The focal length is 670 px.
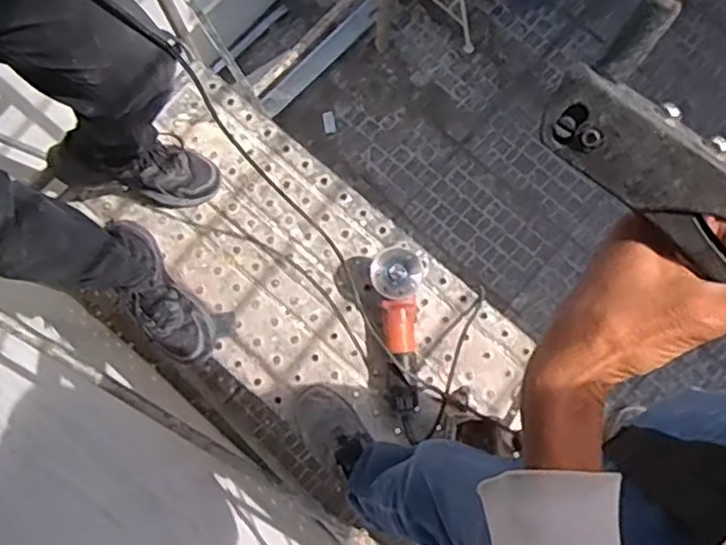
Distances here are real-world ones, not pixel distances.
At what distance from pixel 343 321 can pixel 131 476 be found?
18.04 inches

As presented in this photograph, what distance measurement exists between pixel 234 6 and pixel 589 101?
6.506ft

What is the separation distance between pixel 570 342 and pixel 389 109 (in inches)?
74.77

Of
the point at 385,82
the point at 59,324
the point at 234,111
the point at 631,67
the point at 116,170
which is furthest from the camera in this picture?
the point at 385,82

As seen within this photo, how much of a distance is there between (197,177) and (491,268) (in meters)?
1.112

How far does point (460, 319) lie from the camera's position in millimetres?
1239

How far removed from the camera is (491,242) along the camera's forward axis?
2080 mm

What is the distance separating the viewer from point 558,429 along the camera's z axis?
1.042 ft

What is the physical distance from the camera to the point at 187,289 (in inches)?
48.92

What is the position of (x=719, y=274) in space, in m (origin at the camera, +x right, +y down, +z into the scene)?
(0.166, 0.001, 0.311)

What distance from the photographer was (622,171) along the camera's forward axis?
312 millimetres

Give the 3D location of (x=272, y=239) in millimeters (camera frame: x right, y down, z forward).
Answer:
(-170, -62, 1254)

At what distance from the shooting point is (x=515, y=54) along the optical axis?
216.7cm

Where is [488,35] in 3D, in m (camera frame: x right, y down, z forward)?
(0.406, -0.769, 2.166)

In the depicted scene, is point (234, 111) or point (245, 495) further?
point (245, 495)

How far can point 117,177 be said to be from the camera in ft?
3.851

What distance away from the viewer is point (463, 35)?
215.9cm

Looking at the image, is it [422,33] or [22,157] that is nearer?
[22,157]

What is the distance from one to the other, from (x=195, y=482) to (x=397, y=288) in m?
0.652

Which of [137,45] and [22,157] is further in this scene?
[22,157]

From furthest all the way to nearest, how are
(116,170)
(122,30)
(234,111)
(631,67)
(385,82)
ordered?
(385,82) > (234,111) > (116,170) > (122,30) > (631,67)

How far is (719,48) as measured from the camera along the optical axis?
216.3cm

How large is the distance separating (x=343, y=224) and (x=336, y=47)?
1.085 metres
